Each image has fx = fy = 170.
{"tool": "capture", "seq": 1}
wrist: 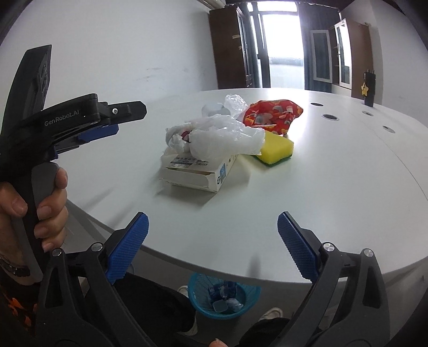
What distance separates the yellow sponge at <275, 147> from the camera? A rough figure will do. 23 cm
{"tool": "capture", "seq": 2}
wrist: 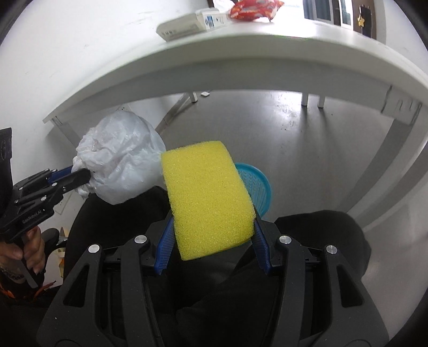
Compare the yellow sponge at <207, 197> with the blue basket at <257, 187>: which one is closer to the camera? The yellow sponge
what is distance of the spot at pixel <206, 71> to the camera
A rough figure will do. 15 cm
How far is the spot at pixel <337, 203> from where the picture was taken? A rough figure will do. 61 cm
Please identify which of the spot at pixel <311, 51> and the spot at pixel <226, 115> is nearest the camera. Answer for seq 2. The spot at pixel <311, 51>
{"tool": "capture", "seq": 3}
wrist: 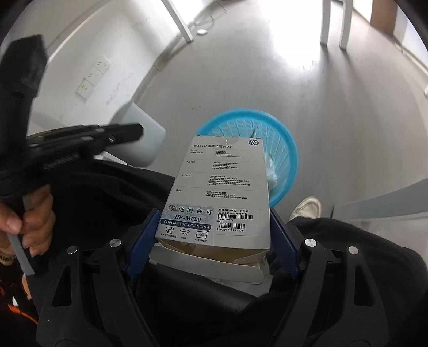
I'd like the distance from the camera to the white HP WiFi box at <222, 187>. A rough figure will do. 12 cm
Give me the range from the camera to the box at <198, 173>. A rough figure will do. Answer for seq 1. 19 cm
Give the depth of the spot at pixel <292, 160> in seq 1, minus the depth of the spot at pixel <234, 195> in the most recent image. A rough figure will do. 13 cm
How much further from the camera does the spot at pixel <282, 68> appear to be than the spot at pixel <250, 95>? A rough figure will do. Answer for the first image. 186 cm
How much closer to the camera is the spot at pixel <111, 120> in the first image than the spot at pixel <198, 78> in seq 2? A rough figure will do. 5 cm
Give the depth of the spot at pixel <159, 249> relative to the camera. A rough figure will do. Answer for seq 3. 10 cm
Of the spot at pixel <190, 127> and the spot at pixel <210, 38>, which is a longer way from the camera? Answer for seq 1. The spot at pixel <210, 38>
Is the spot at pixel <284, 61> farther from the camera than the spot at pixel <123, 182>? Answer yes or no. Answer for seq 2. No
